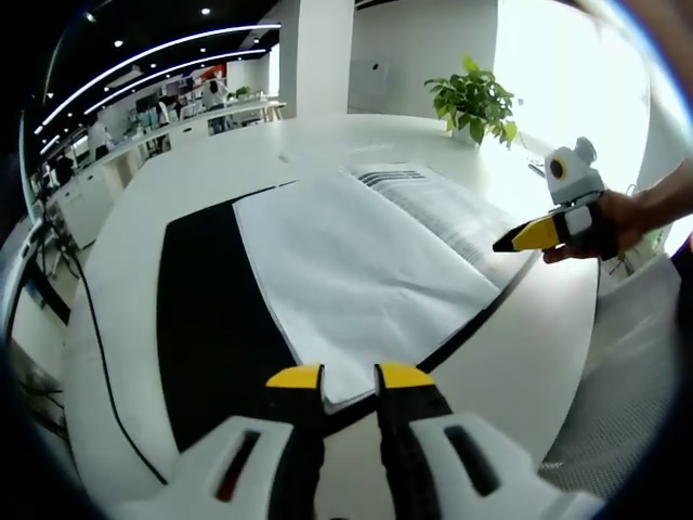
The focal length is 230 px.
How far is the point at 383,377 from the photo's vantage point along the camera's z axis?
0.094 m

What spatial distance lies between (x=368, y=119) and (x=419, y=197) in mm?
806

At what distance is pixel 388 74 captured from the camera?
2294mm

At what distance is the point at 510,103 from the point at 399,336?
976mm

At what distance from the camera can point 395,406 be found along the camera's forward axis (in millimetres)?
73

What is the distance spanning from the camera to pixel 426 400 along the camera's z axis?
0.244ft

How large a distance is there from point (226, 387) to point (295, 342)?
62 millimetres

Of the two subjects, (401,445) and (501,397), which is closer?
(401,445)

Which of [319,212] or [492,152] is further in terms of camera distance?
[492,152]

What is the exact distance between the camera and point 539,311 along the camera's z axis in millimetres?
179

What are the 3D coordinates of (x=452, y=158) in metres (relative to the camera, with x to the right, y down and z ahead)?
(0.276, -0.272, 0.526)

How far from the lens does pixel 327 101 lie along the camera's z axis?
2386mm

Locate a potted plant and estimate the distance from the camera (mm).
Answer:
[473, 100], 579 mm

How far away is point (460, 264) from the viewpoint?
212 millimetres

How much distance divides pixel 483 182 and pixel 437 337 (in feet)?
1.370

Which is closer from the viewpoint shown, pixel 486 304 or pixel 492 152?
pixel 486 304

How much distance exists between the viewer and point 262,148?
502 millimetres

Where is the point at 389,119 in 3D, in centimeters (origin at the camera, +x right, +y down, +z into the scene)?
(19.4, -68.2, 94.9)
